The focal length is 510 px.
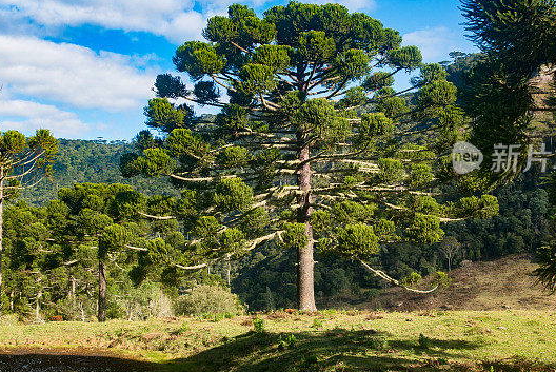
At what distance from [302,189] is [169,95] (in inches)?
334

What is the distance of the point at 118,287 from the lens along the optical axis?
154 feet

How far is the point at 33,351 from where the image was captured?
16610mm

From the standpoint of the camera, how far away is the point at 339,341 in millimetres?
12293

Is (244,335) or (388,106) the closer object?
(244,335)

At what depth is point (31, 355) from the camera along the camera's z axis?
51.7ft

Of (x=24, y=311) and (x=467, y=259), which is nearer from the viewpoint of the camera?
(x=24, y=311)

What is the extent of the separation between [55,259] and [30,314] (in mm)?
16076

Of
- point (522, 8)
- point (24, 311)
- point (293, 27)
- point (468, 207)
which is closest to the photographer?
point (522, 8)

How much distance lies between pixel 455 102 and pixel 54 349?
17618 millimetres

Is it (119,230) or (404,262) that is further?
(404,262)

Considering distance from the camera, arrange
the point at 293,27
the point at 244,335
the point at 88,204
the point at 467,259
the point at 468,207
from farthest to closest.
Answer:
the point at 467,259, the point at 88,204, the point at 293,27, the point at 468,207, the point at 244,335

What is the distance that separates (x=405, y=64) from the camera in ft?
77.6

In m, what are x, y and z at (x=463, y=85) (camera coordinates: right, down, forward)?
(4.92, -2.66, 13.48)

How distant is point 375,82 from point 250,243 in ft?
35.6

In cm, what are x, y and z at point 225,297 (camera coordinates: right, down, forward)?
(-335, 708, 3279)

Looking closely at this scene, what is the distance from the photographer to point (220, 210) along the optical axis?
821 inches

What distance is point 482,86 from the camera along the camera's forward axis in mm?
11387

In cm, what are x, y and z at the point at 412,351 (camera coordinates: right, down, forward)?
(283, 348, 1104)

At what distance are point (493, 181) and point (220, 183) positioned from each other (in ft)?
36.6

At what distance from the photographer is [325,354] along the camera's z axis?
1102cm

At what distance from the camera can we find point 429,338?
1237cm

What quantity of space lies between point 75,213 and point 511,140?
27.8 meters
